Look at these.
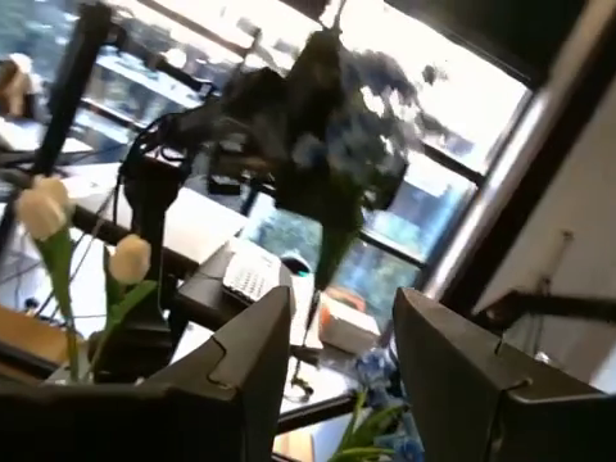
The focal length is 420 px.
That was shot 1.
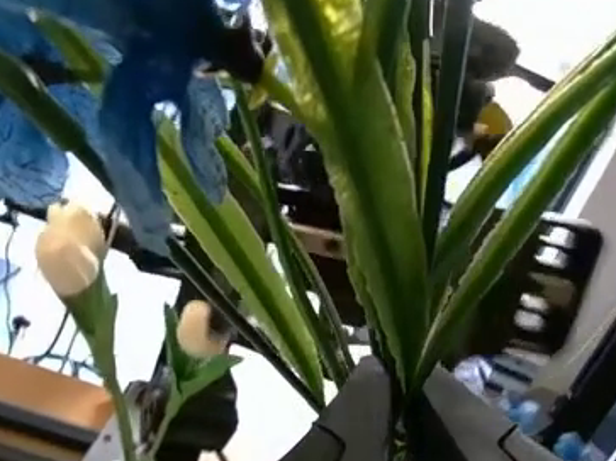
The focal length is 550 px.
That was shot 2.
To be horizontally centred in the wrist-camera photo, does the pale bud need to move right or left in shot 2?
right

